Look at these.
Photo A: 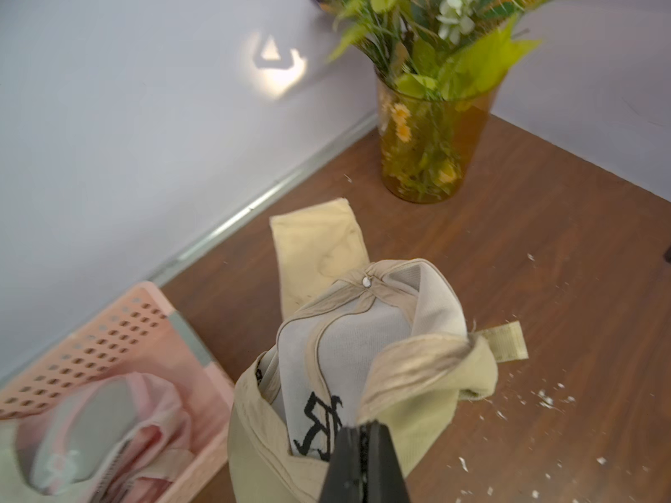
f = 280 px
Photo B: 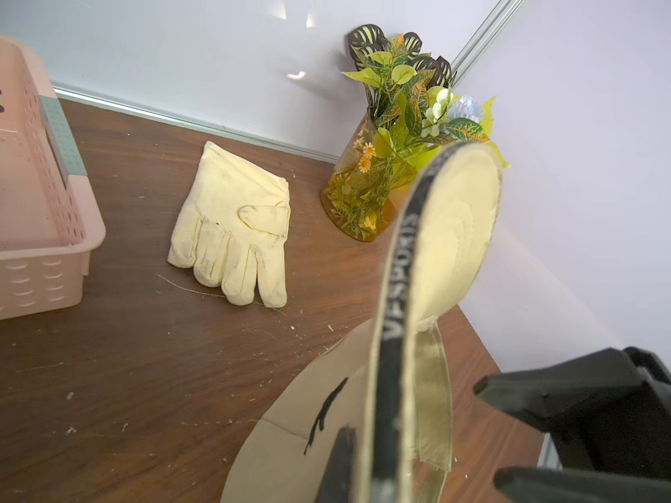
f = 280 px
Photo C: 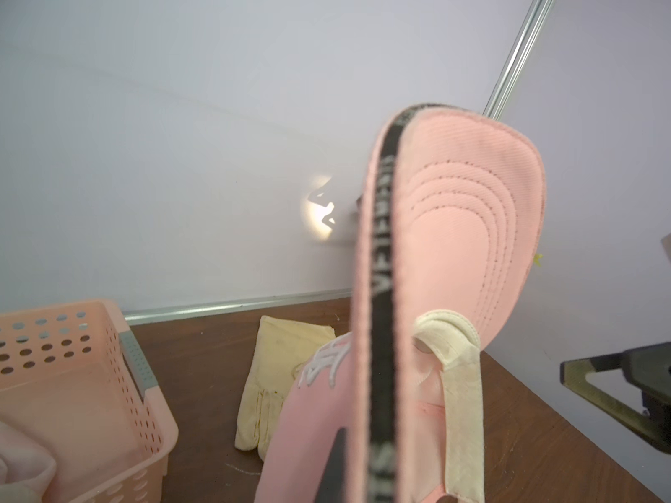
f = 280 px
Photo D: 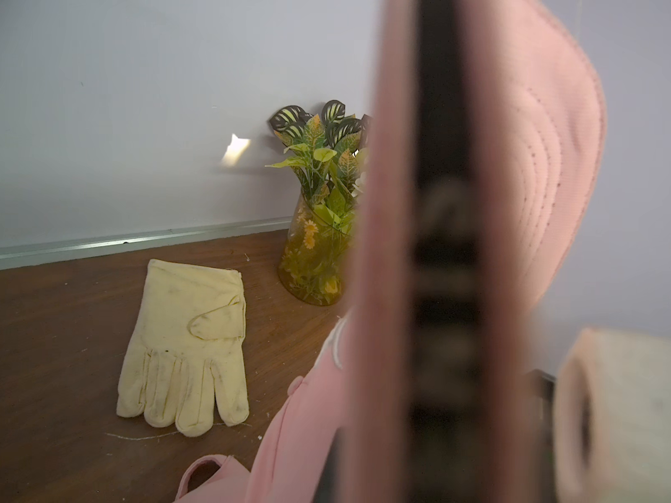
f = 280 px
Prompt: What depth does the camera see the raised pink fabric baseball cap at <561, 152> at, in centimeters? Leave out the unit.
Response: 9.2

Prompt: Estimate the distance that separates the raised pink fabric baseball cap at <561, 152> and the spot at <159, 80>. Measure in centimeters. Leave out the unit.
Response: 43.3

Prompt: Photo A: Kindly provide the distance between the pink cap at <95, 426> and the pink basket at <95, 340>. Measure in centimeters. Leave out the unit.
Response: 9.6

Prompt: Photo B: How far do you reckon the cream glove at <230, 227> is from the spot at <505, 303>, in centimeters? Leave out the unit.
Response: 57.3

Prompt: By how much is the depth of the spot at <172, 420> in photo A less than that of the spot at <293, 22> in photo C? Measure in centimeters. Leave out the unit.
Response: 8.5

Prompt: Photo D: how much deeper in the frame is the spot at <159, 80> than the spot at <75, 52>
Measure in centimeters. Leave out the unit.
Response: 5.6

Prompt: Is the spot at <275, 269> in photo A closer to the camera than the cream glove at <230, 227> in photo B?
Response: No.

